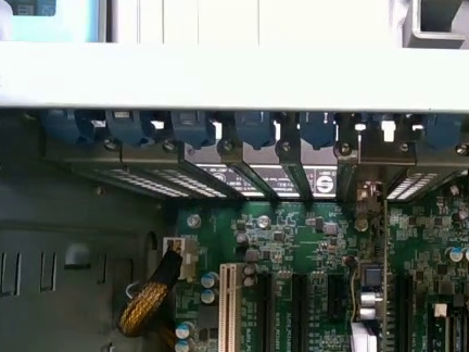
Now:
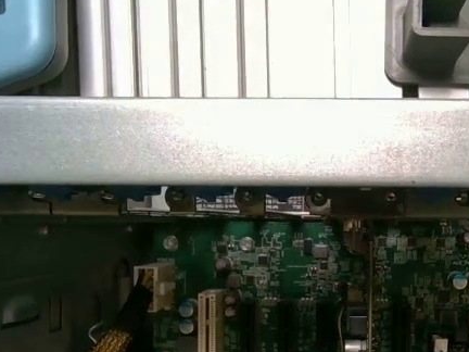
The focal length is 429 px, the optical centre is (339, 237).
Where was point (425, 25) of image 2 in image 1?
[423, 30]
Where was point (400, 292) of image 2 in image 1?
[402, 266]
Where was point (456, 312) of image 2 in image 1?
[453, 283]
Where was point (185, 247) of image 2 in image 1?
[206, 225]
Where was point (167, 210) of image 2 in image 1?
[218, 160]
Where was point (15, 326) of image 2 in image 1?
[73, 269]
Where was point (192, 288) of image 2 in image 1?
[213, 263]
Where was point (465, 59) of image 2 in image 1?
hidden
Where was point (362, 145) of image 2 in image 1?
[391, 81]
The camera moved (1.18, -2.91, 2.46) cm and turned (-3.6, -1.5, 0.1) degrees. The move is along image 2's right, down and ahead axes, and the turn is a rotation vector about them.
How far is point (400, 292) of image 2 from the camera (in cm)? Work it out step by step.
Match in image 1: (402, 266)
Lens distortion: small
With the camera's turn undone = (402, 266) rotated by (3.6, 1.5, -0.1) degrees = (413, 239)
Shift in y = 239 - 292 = -53 px
Pixels from centre = 239 - 237 = 2 px
Depth = (focal length · move down - pixels from centre · move ahead) / shift = (429 · (-2.91) - 2 · 2.46) / (-53) = (-1248.39 - 4.92) / (-53) = -1253.31 / (-53) = 23.6 cm
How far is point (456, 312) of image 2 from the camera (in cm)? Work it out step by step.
Match in image 1: (453, 283)
Lens distortion: small
With the camera's turn undone = (453, 283) rotated by (3.6, 1.5, -0.1) degrees = (465, 256)
Shift in y = 256 - 312 = -56 px
Pixels from centre = 256 - 237 = 19 px
Depth = (focal length · move down - pixels from centre · move ahead) / shift = (429 · (-2.91) - 19 · 2.46) / (-56) = (-1248.39 - 46.74) / (-56) = -1295.13 / (-56) = 23.1 cm
